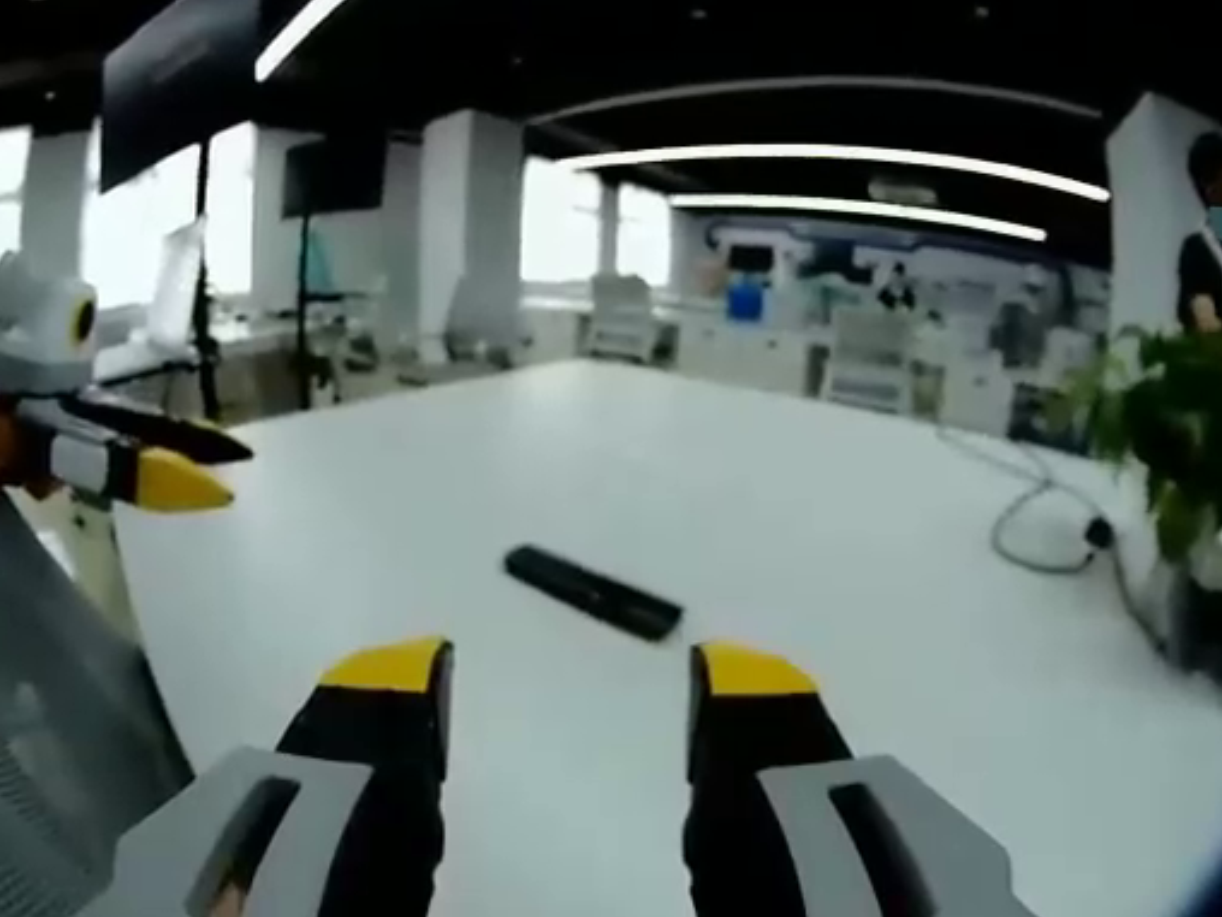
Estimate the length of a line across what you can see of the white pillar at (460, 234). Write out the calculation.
Real size ≈ 84.3 cm
Edge pixels: (419, 233), (518, 236)
Size in pixels = √((518 − 419)² + (236 − 233)²) = 99 px
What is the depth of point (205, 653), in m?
0.249
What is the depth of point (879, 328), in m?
2.265
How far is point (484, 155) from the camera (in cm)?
383.9
